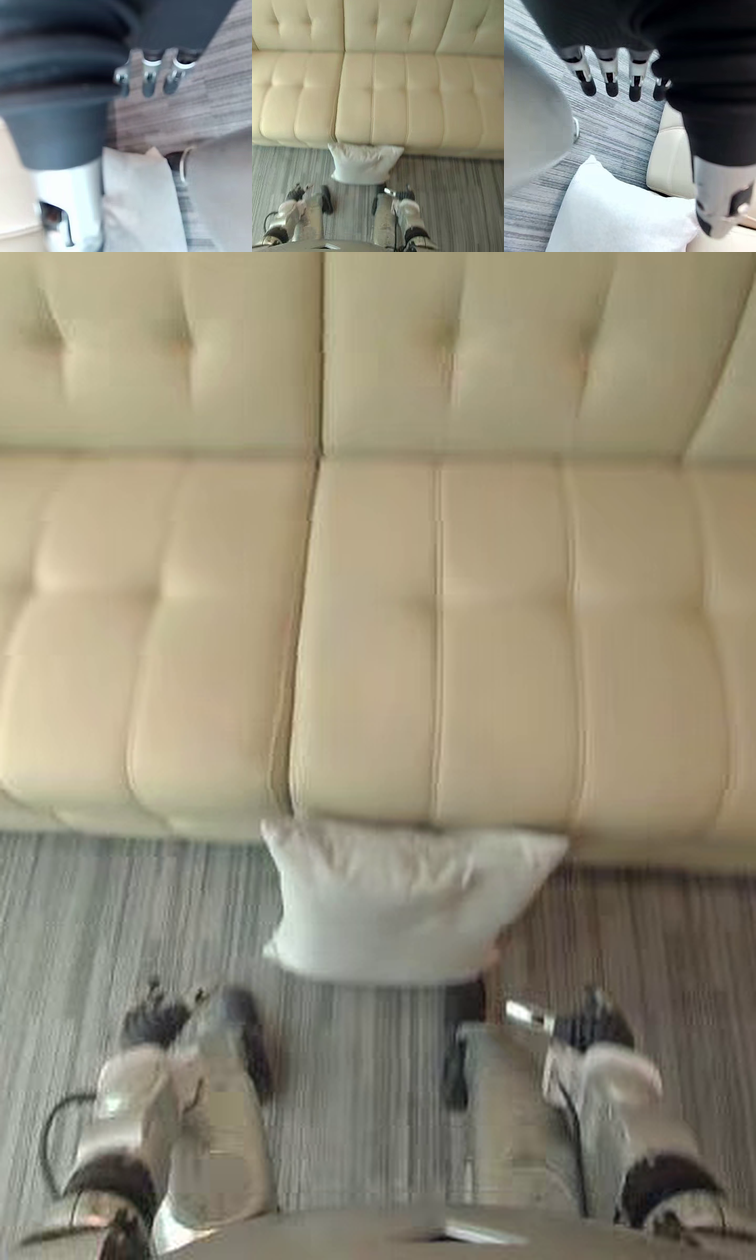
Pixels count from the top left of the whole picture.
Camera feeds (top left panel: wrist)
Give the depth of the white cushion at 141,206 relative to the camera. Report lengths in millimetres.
about 329 mm

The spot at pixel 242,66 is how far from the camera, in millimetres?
about 513 mm

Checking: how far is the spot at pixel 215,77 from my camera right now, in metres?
about 0.535 m

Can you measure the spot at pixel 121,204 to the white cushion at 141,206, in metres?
about 0.056 m

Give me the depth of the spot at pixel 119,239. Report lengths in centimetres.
about 26.9 cm

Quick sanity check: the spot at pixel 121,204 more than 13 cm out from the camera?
yes

